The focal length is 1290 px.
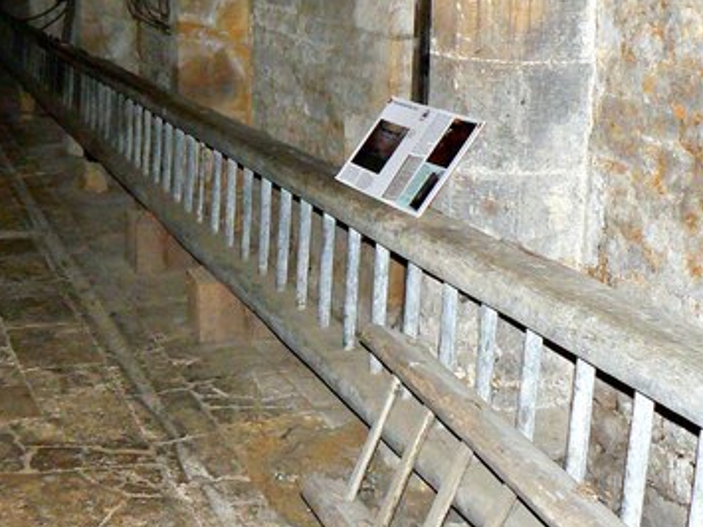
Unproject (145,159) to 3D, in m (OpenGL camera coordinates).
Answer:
(-1.18, 0.59, -7.28)

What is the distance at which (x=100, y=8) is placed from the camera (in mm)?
10420

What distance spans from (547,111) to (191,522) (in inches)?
72.2

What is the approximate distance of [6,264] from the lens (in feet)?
25.1

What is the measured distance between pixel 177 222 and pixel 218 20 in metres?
2.00

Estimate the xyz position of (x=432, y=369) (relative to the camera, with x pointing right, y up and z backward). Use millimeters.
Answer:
(226, -297, -3663)

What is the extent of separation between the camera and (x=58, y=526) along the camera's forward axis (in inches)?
169

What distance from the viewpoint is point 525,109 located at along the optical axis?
4355 mm

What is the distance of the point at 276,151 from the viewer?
5.23 metres

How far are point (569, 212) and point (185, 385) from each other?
79.9 inches

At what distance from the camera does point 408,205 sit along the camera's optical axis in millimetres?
4303

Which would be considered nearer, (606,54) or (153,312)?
(606,54)

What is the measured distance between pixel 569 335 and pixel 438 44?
1.63 m

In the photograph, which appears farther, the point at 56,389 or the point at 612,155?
the point at 56,389

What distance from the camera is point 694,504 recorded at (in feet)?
8.88

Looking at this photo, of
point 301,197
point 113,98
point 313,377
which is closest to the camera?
point 301,197

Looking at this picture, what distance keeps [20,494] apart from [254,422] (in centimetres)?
110

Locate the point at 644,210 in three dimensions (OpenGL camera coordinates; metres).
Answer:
(0.94, 0.17, -4.22)

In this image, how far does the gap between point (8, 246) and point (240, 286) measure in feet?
10.1

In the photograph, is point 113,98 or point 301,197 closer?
point 301,197

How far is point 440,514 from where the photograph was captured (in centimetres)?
341

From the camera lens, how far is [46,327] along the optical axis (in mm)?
6466

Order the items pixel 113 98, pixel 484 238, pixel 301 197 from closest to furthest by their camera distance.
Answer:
pixel 484 238
pixel 301 197
pixel 113 98
